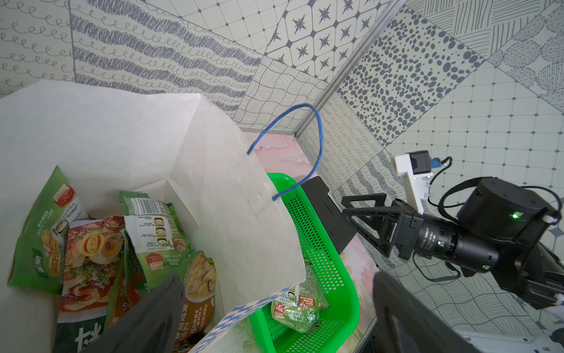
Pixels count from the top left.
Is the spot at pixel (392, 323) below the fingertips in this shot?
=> Yep.
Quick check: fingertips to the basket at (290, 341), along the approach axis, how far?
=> Roughly 6.1 inches ahead of the tips.
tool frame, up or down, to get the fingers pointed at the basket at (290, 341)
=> Move the gripper down.
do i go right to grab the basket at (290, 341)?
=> yep
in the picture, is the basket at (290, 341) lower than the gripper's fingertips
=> Yep.
